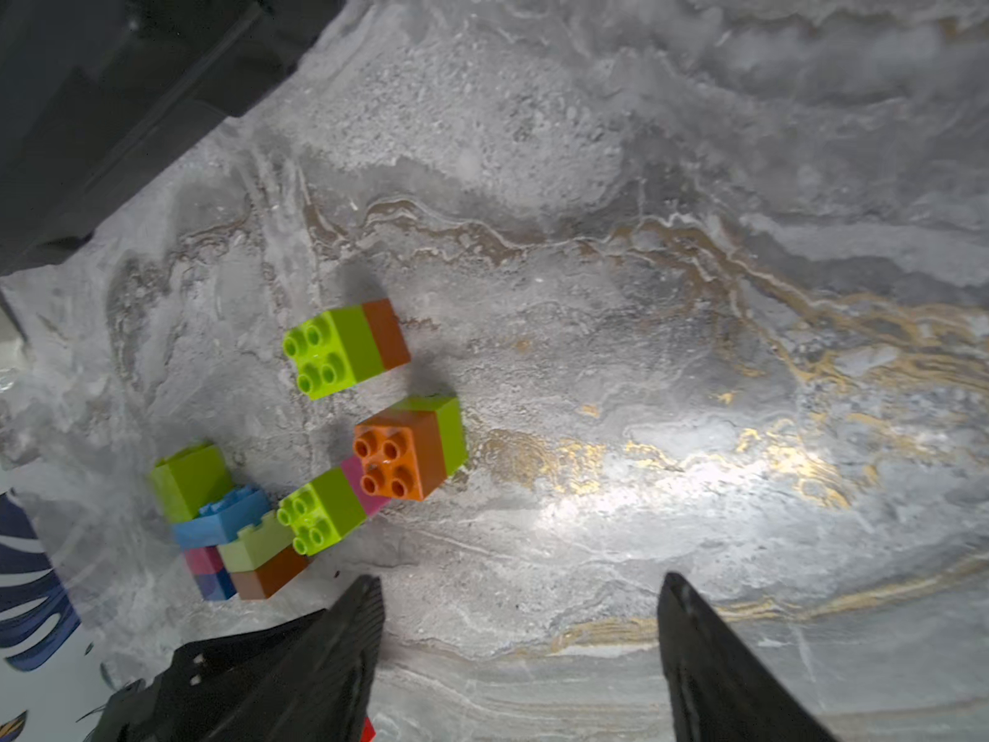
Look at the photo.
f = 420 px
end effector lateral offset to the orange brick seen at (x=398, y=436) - left 5.4cm
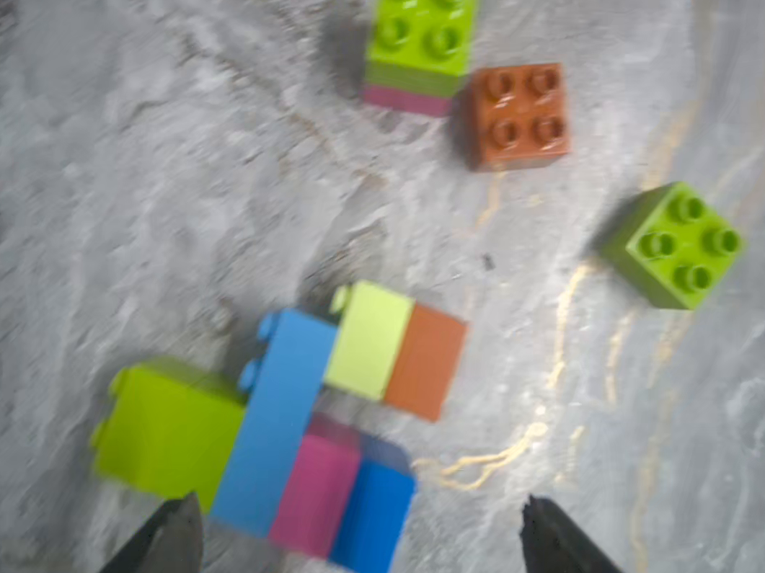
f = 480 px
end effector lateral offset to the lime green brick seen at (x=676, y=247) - right 11.0cm
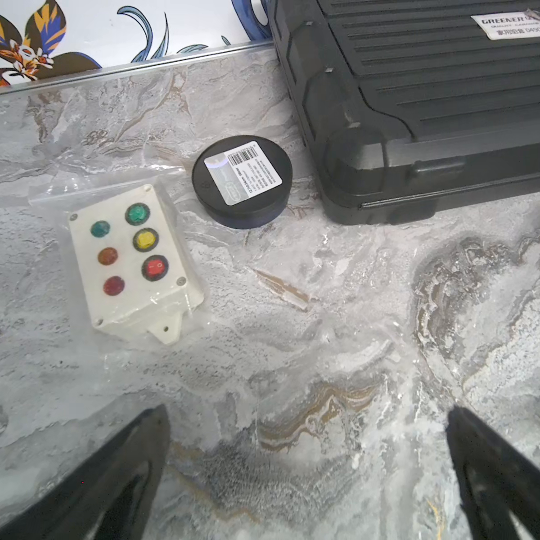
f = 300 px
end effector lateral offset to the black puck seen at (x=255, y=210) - left 4.0cm
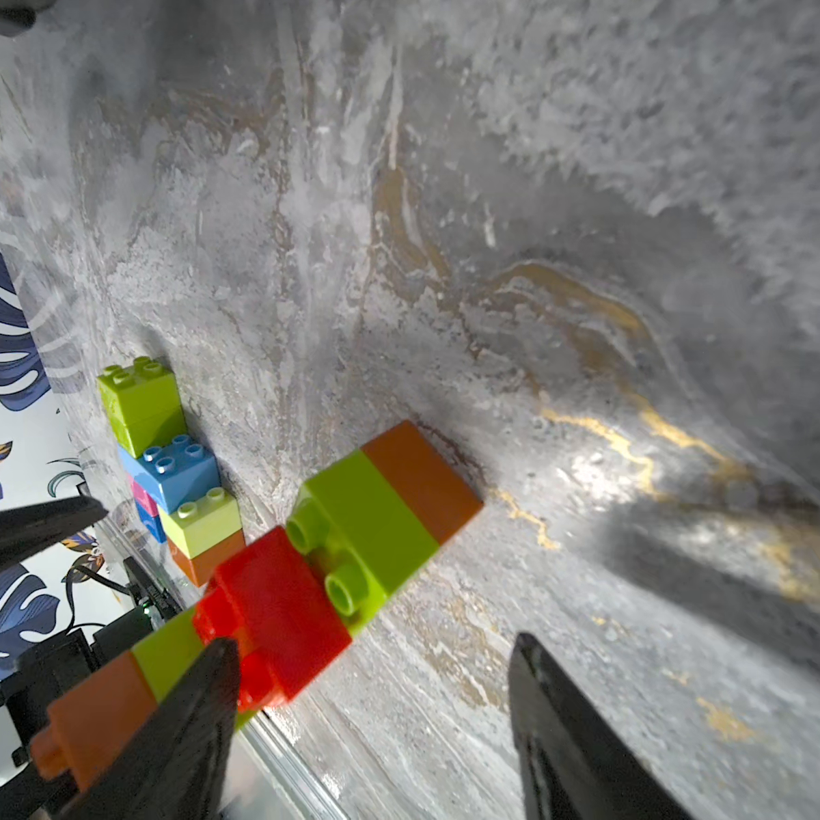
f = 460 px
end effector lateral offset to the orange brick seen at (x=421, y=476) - right 1.0cm
